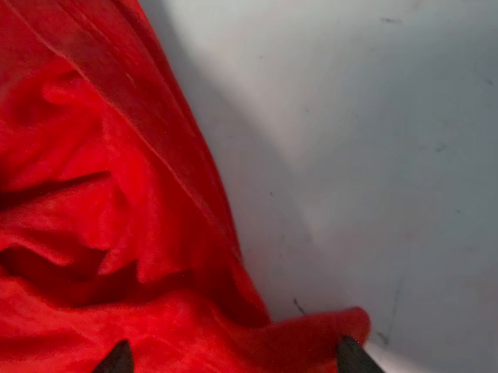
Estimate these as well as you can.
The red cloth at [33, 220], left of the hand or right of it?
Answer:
left
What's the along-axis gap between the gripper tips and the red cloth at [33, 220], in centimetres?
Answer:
4.5 centimeters
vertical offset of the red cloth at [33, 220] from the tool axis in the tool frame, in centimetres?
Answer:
1.5 centimeters up
